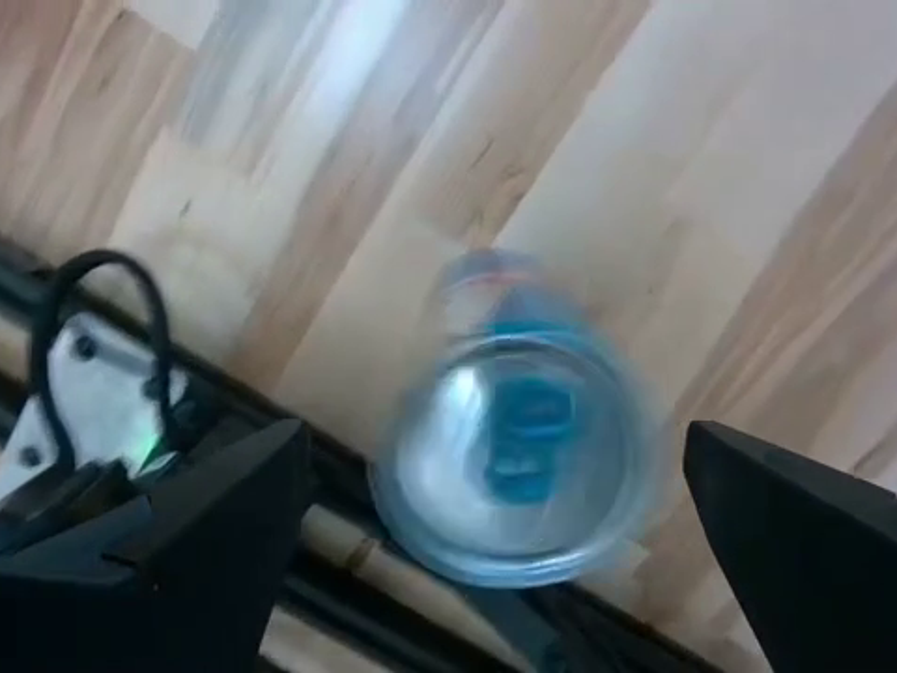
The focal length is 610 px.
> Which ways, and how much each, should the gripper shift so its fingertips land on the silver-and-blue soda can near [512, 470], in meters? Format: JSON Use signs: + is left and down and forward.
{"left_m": -0.003, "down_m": 0.006, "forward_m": 0.003}
